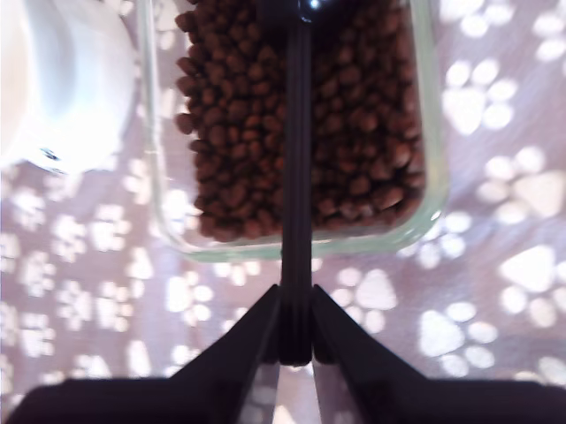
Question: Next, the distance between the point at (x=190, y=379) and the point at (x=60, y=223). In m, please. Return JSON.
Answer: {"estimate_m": 0.260}

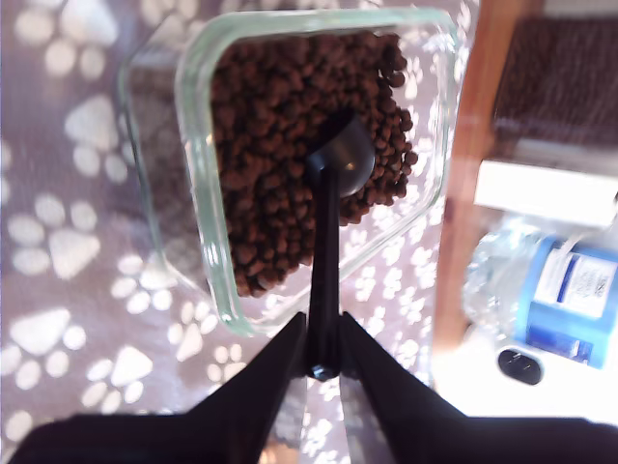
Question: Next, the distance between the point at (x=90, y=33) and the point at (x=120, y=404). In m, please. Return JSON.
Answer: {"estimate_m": 0.159}

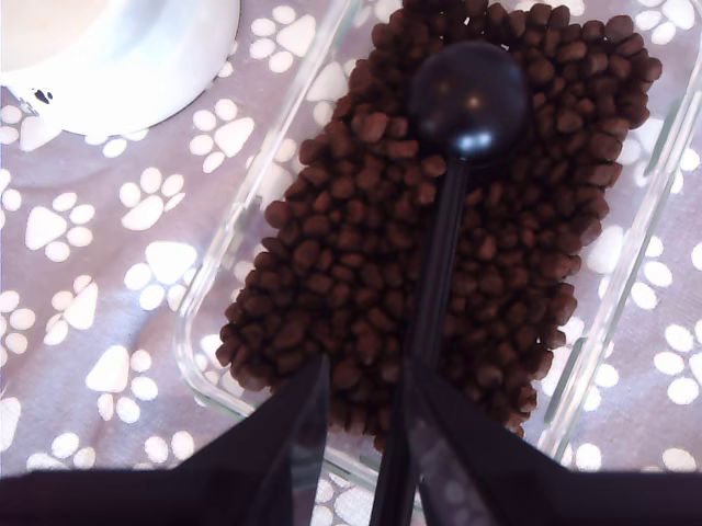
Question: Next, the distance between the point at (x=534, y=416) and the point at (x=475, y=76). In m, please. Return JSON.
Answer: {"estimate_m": 0.127}

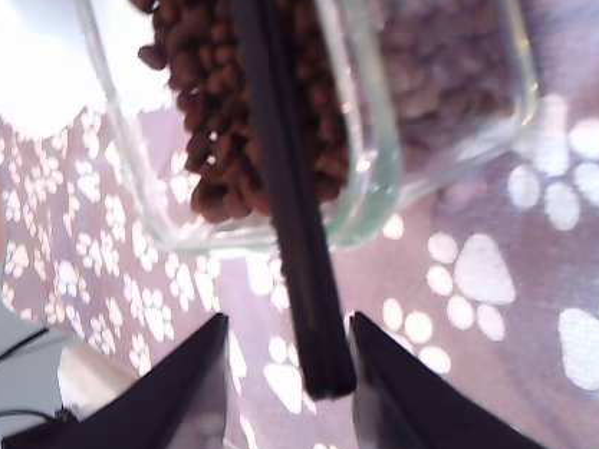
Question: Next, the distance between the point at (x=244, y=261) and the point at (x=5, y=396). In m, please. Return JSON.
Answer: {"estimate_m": 2.106}

